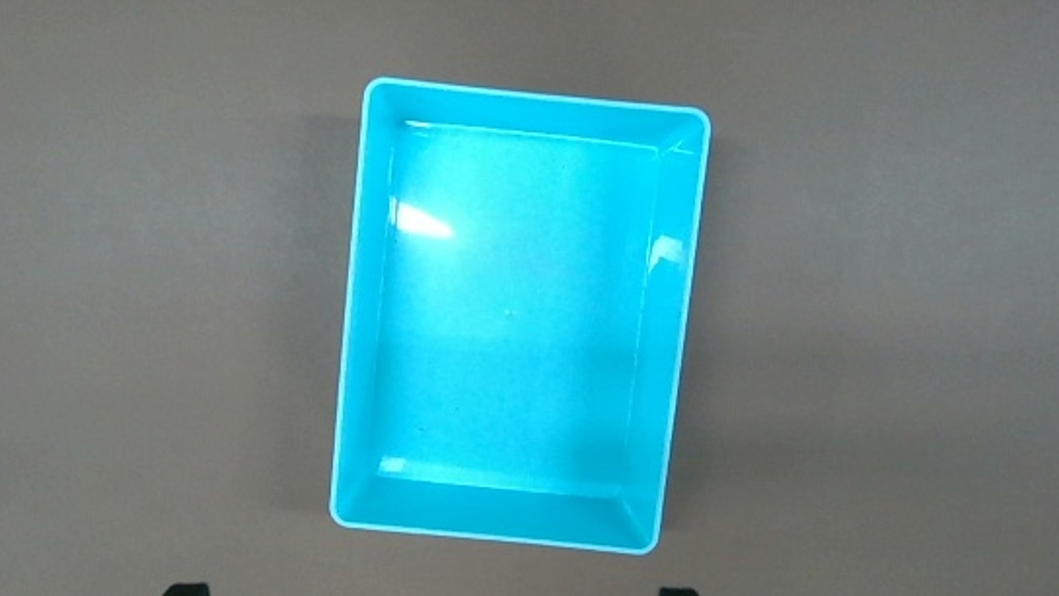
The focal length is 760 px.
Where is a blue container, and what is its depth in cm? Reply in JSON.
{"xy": [528, 221], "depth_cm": 62.8}
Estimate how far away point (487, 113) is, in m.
0.57
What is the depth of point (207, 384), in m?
0.64
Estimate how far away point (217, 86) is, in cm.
61.5
